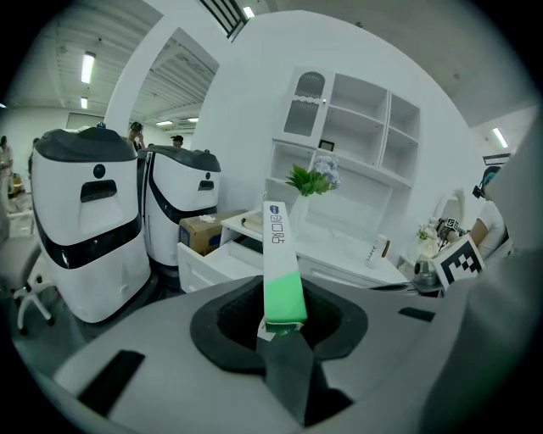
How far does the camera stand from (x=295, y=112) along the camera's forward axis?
0.699 m

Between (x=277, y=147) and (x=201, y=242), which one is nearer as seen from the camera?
(x=201, y=242)

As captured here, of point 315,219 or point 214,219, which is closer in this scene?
point 214,219

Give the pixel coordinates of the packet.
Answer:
(282, 258)

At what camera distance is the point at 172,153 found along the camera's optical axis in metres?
0.639

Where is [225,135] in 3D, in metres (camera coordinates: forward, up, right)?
(1.145, 0.825, -0.481)

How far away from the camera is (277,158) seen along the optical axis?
936 millimetres

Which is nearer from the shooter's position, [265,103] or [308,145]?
[308,145]

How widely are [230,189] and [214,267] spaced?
3.353ft

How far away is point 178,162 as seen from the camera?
653 mm

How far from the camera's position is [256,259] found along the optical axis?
62.3cm

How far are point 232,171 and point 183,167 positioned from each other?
0.551 metres

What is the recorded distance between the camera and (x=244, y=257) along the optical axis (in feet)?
2.104

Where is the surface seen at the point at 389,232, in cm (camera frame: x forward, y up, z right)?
(80.7, -13.8, 94.1)

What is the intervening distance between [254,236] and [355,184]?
35.78 inches

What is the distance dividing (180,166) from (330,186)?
33.13 inches

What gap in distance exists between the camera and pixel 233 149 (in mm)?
1146

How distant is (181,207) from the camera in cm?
72.6
